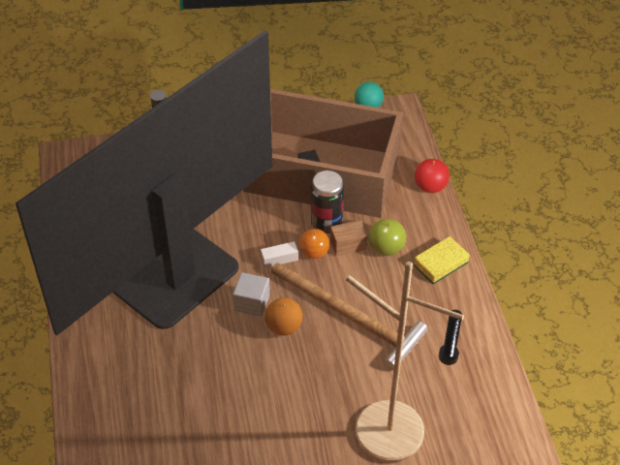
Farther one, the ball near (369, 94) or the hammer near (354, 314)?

The ball.

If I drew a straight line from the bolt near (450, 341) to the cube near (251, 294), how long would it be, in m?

About 0.53 m.

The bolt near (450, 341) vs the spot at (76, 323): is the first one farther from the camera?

Nope.

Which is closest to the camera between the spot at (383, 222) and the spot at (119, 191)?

The spot at (119, 191).

